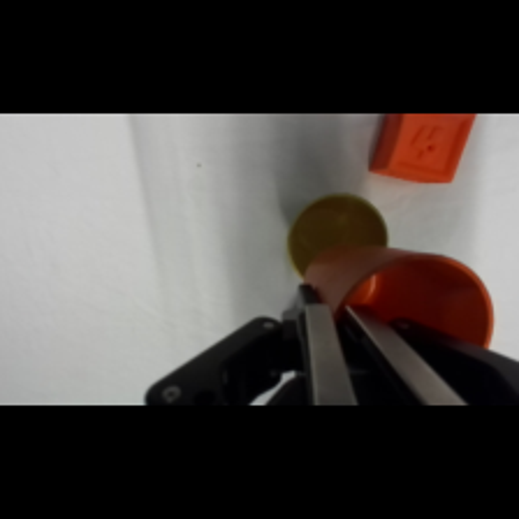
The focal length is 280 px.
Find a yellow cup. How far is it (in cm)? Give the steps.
Position in the image: (337, 232)
Edge pixels: (287, 244), (379, 211)
Apparent span = √((379 - 287)² + (244 - 211)²) = 98 px
Physical span ≈ 7.4 cm
Depth = focal length × physical span / apparent span = 280 × 7.4 / 98 = 21.1 cm
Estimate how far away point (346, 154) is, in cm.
27.8
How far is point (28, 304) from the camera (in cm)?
34.9
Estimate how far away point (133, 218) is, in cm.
31.2
